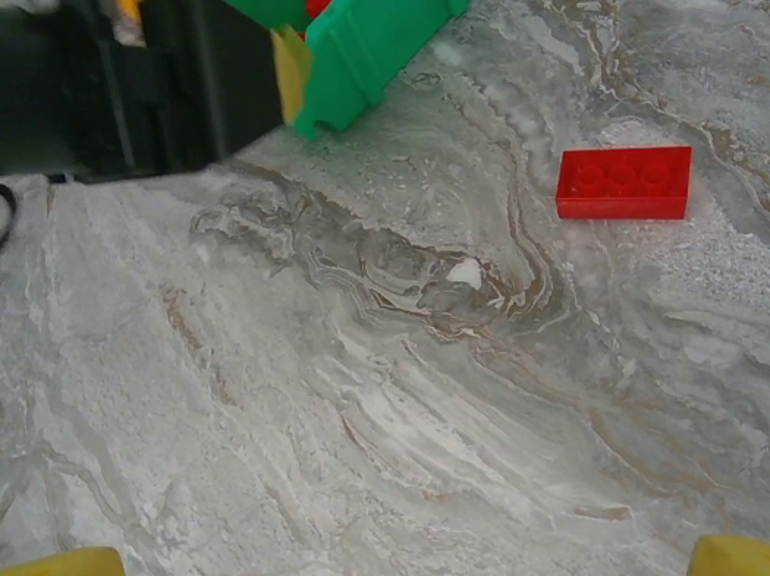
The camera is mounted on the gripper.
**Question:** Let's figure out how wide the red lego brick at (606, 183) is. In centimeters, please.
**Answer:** 3.6 centimeters

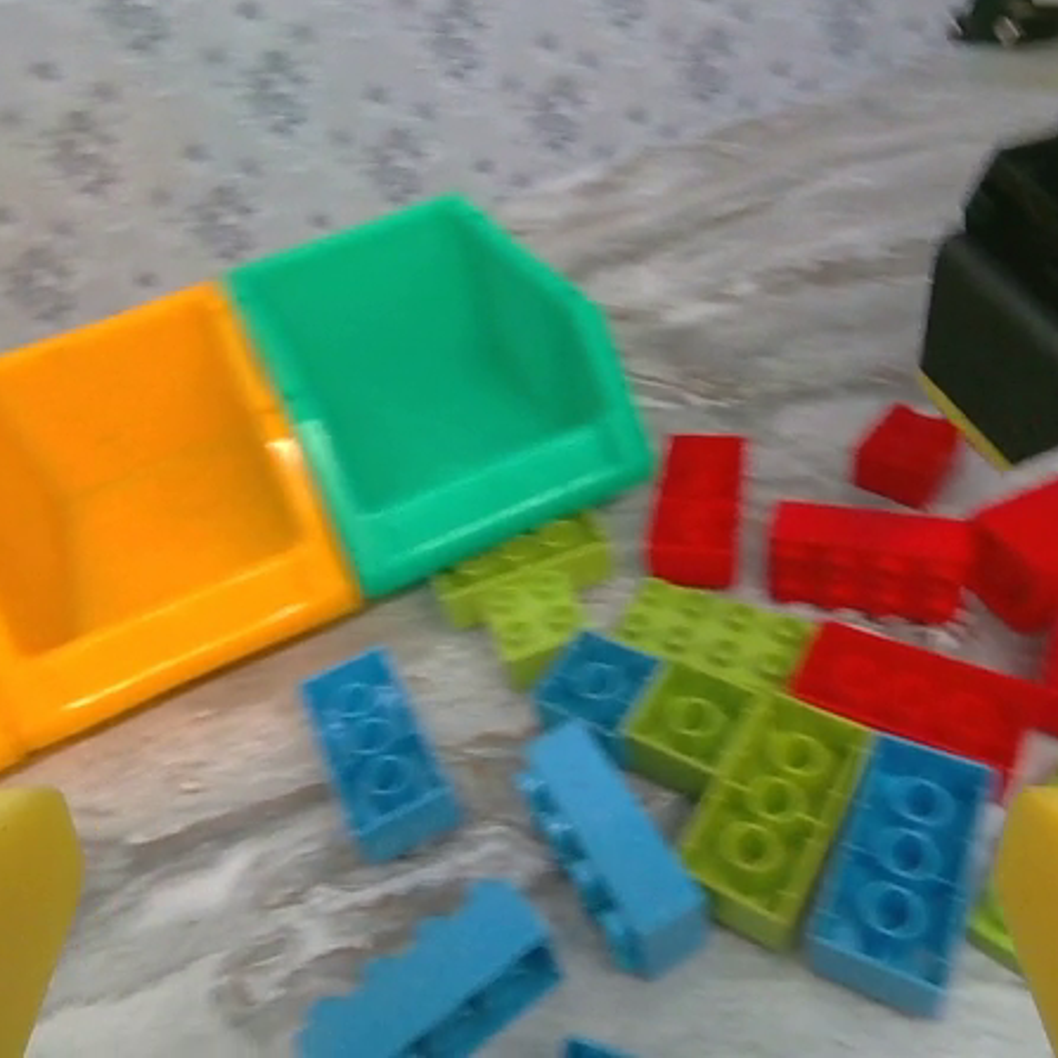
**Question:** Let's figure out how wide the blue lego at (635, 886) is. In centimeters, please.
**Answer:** 2.6 centimeters

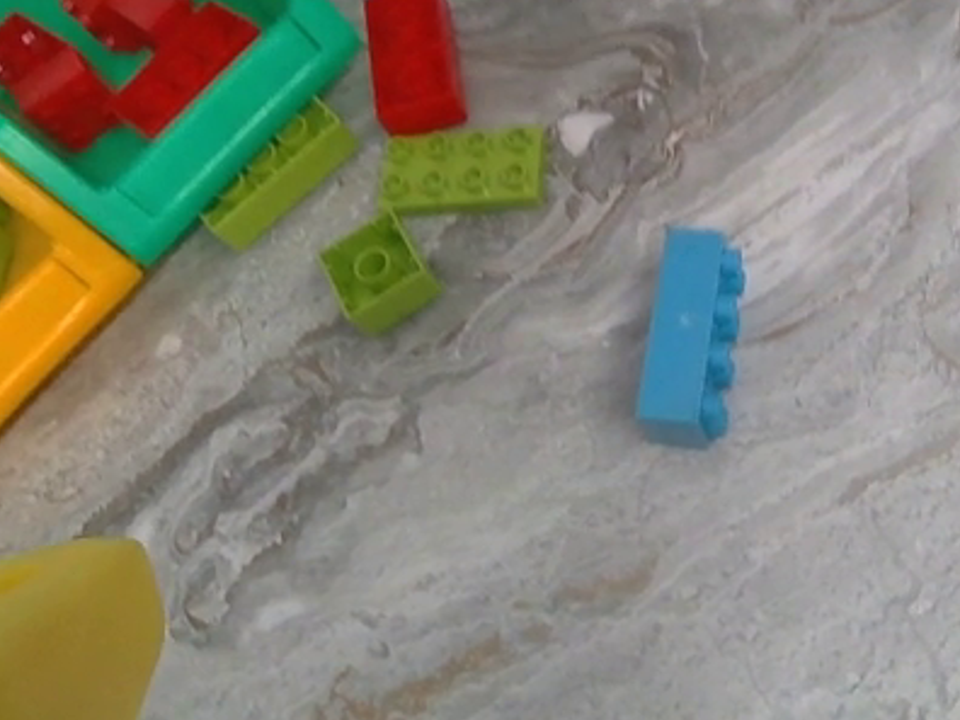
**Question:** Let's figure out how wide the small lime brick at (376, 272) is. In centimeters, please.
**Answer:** 3.2 centimeters

